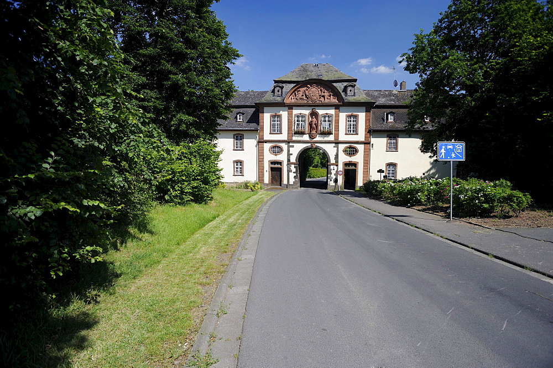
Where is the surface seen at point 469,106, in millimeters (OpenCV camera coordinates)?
(11298, -4522, 18203)

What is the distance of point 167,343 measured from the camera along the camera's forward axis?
11.0ft

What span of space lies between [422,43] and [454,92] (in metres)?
4.33

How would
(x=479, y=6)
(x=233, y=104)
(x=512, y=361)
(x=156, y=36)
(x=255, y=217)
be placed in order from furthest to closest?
(x=233, y=104) > (x=479, y=6) > (x=156, y=36) > (x=255, y=217) > (x=512, y=361)

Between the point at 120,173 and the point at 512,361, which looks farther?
the point at 120,173

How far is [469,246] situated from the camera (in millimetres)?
7363

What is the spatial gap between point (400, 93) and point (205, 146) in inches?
1335

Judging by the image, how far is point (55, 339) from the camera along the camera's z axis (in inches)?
130

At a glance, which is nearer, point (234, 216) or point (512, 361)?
point (512, 361)

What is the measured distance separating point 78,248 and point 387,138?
37.7 metres

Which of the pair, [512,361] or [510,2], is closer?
[512,361]

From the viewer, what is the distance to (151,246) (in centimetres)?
721

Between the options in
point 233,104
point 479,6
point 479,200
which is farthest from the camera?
point 233,104

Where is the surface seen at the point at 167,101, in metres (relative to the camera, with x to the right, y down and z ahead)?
(-5.62, -4.26, 15.98)

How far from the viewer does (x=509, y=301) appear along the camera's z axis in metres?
4.30

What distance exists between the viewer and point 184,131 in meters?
16.1

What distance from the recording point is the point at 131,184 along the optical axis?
26.6 feet

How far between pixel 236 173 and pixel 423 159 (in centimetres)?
2310

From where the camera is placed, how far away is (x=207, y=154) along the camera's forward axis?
1534 centimetres

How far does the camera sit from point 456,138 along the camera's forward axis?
19.7 metres

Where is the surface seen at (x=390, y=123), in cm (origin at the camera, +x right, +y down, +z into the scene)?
(1391, -737, 3781)

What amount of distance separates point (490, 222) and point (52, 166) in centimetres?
1151

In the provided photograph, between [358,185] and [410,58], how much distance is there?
60.9 feet
